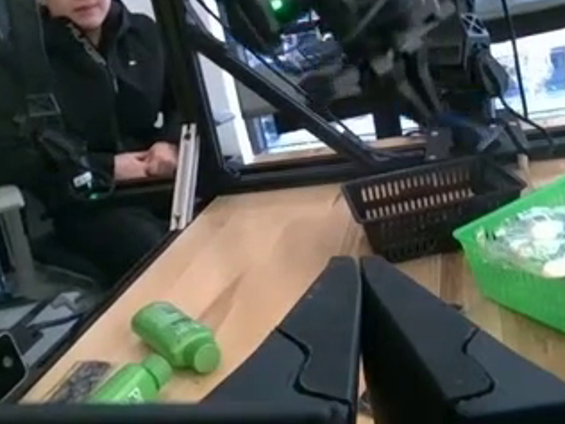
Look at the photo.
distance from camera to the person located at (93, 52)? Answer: 1.485 m
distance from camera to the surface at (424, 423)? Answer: 0.067 m
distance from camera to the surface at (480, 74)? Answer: 0.656 m
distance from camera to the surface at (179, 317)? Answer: 0.475 m
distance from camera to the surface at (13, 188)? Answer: 1.414 m
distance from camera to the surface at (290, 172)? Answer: 0.813 m
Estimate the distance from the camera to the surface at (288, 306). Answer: 0.504 m
